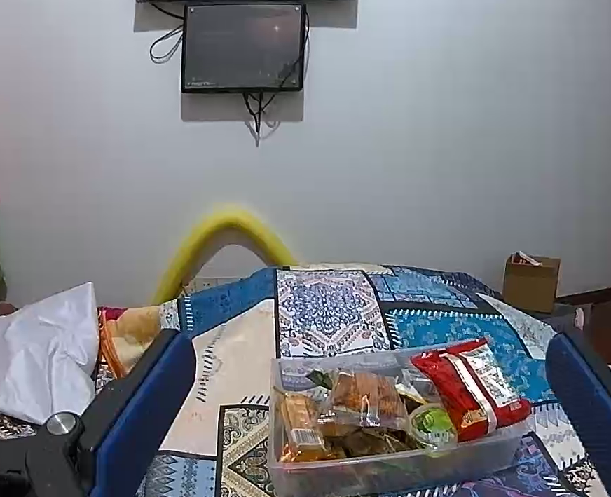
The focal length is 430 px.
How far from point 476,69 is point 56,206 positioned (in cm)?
164.7

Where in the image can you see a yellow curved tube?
(225, 227)

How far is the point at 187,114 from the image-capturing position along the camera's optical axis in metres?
1.375

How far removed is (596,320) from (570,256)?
372 mm

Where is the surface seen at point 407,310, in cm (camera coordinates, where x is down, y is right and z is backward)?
(10.4, 16.7, -69.7)

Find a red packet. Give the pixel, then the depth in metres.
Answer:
(474, 388), 0.389 metres

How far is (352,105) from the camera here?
141.0cm

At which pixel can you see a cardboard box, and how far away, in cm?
[532,280], 137.7 cm

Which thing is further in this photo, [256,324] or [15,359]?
[15,359]

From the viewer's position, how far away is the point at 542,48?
4.505 ft

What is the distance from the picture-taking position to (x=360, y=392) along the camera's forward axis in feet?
1.353

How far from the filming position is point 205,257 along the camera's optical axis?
60.40 inches

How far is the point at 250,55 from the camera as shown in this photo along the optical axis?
125.1 centimetres

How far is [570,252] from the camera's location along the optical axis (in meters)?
1.714

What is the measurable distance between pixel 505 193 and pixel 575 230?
46.1cm

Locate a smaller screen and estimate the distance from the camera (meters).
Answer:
[244, 48], 1.243 meters

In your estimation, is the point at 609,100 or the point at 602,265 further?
the point at 602,265

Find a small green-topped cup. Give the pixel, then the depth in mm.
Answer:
(431,423), 386 mm

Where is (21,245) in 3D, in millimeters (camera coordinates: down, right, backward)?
(17, -1153, -1463)

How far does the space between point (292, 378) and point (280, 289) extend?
0.196 metres

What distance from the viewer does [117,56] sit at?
4.195ft

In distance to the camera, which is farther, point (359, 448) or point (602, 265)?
point (602, 265)
